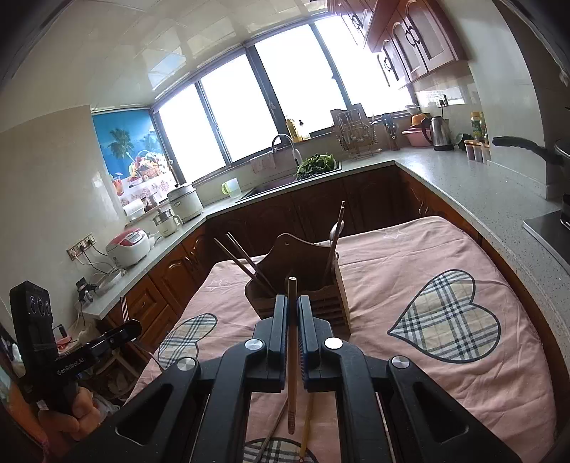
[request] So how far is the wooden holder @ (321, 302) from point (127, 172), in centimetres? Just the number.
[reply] 220.5
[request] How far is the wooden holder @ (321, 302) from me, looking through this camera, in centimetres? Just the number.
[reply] 32.4
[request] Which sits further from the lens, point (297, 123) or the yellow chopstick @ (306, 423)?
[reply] point (297, 123)
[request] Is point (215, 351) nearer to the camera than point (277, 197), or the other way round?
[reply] point (215, 351)
